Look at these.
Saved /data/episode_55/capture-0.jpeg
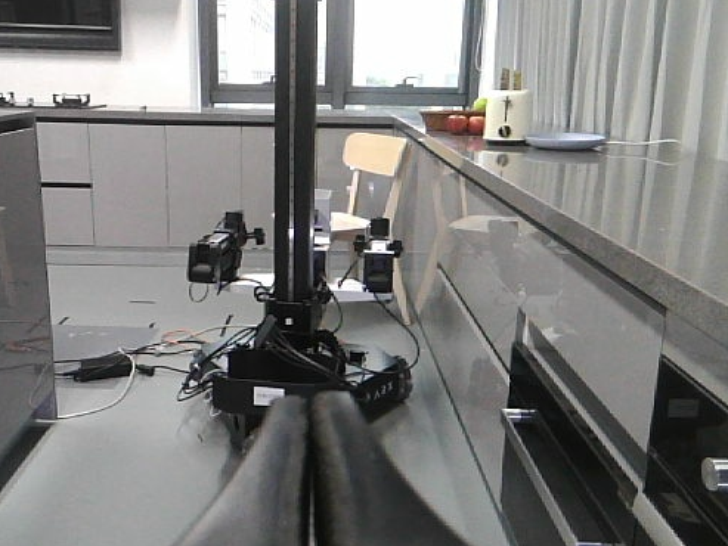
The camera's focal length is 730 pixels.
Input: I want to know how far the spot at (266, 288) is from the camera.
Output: 225 centimeters.
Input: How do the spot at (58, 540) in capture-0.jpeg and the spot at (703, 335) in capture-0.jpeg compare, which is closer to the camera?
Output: The spot at (703, 335) in capture-0.jpeg.
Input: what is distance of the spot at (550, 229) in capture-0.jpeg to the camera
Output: 123 centimeters.
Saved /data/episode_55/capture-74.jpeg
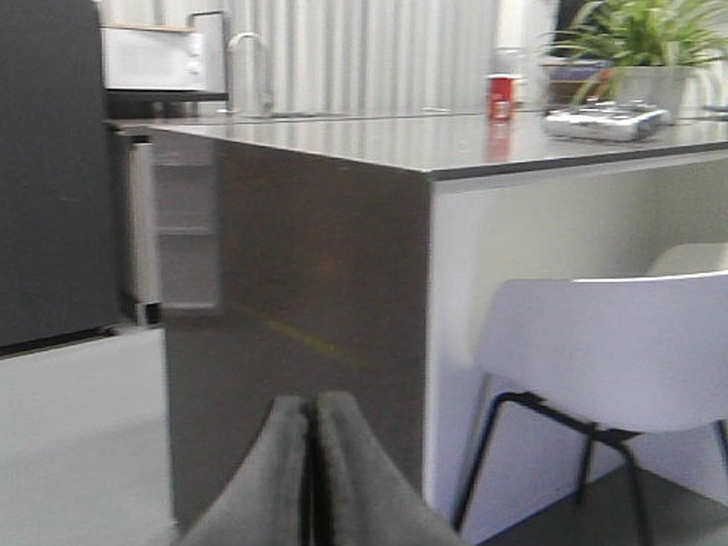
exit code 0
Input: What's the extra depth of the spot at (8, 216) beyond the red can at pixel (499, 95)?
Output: 62 centimeters.
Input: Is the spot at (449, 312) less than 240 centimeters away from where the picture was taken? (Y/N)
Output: Y.
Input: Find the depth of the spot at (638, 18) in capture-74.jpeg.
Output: 169 centimeters.
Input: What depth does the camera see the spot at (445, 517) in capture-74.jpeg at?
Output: 154 centimeters.
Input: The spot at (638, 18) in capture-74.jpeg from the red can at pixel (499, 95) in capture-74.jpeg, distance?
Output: 35 centimeters.
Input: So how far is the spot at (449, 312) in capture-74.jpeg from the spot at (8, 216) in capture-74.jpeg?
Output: 186 centimeters.
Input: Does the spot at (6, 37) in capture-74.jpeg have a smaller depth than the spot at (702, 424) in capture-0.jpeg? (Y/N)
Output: N.
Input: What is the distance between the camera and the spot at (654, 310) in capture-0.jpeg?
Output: 87 centimeters.
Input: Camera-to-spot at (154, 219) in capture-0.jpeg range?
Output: 406 centimeters.
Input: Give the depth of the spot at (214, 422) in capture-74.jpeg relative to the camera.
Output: 145 centimeters.
